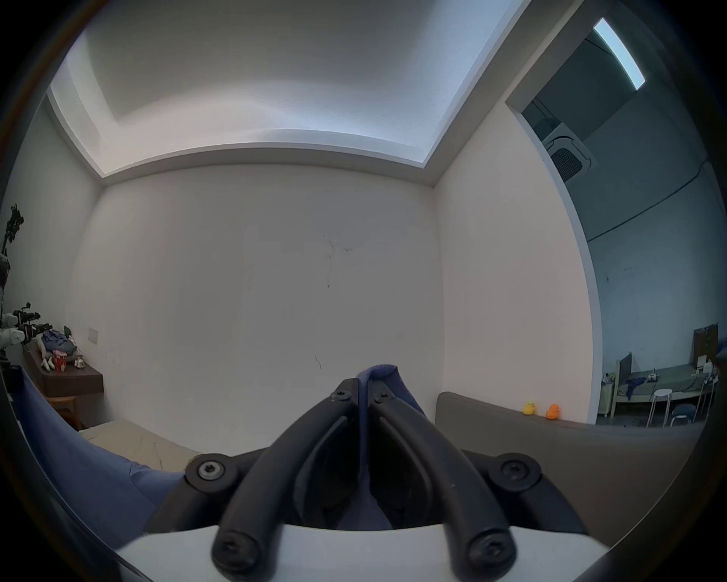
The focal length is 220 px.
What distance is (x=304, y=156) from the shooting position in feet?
3.936

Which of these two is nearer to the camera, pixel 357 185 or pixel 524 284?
pixel 524 284

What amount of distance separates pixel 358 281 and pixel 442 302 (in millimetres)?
501

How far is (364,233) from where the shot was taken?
122.8cm

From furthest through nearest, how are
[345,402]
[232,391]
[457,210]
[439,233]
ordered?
1. [439,233]
2. [457,210]
3. [232,391]
4. [345,402]

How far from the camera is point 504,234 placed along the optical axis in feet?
2.427

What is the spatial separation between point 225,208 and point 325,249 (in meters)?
0.732

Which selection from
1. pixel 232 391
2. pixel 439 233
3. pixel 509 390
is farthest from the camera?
pixel 439 233

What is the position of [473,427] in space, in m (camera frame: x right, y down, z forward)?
(0.446, 0.553, 0.687)

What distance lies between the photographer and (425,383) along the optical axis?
1.056 m

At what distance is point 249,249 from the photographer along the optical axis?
1.085 metres

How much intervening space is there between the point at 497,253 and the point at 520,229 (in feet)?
0.505

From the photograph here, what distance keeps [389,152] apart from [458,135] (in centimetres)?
48.5

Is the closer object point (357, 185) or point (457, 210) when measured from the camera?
point (457, 210)

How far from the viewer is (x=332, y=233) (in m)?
1.194

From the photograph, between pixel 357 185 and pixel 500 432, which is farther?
pixel 357 185

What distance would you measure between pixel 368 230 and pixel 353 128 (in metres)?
0.759

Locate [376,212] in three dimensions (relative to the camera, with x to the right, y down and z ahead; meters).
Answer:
(0.080, -0.491, 1.282)

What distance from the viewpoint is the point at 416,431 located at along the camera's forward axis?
0.063 meters

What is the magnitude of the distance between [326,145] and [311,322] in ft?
3.596

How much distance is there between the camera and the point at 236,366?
35.97 inches

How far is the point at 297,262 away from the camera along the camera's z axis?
1114 mm

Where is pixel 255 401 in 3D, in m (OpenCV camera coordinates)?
(-0.537, 0.543, 0.886)
